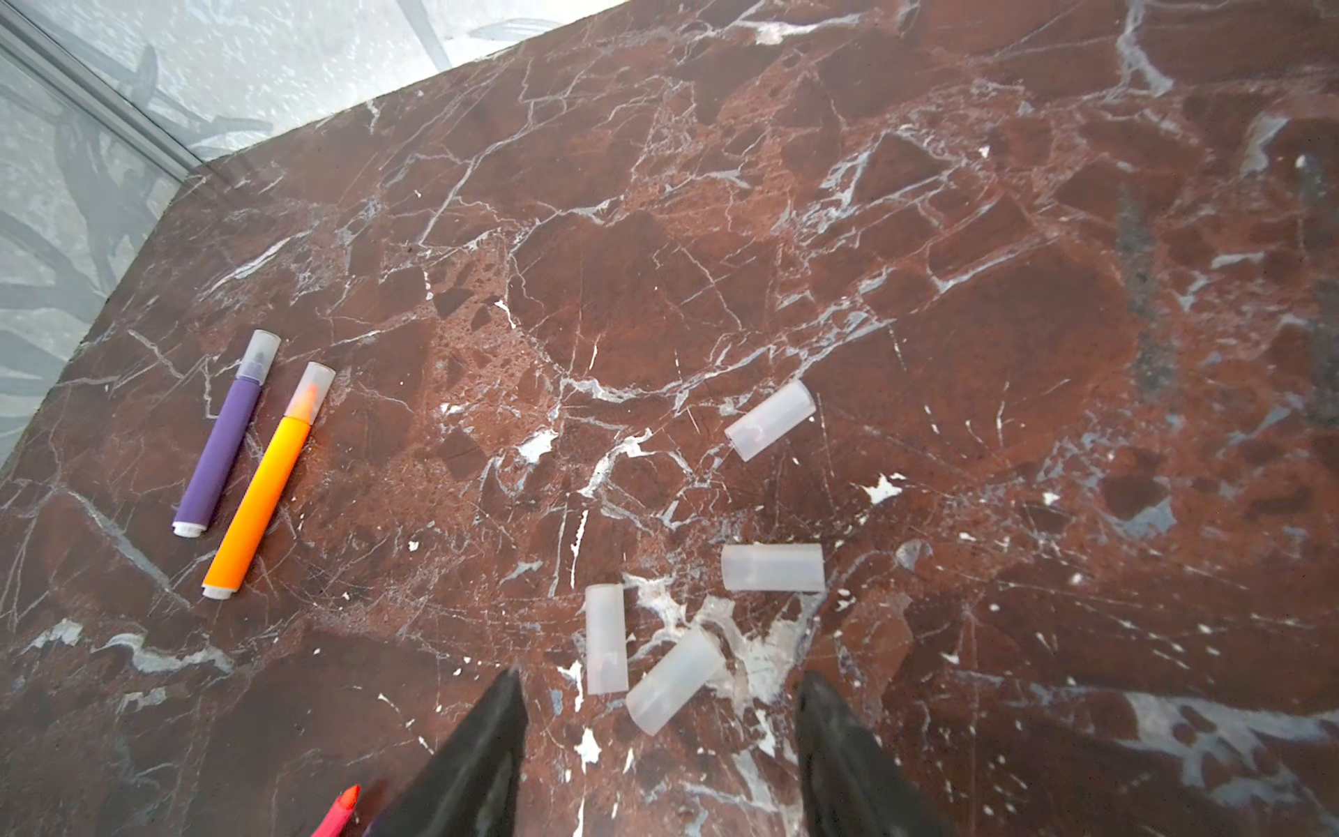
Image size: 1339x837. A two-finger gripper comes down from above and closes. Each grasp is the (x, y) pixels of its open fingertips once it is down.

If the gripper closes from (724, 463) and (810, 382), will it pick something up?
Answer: Yes

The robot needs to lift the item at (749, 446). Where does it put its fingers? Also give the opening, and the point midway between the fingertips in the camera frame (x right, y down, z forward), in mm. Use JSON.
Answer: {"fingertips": [[746, 393], [798, 460]], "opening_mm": 37, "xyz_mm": [50, 1, 200]}

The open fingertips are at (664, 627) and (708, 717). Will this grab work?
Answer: Yes

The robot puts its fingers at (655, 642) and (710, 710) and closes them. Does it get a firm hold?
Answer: Yes

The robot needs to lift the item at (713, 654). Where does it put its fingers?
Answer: [[639, 746], [718, 619]]

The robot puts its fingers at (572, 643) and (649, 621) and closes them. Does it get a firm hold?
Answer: Yes

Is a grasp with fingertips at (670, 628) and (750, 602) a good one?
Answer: No

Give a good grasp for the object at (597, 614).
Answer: [[567, 642], [654, 628]]

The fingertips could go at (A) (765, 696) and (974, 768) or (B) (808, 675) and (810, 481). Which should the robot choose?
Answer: B

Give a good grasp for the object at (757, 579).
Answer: [[771, 518], [776, 627]]

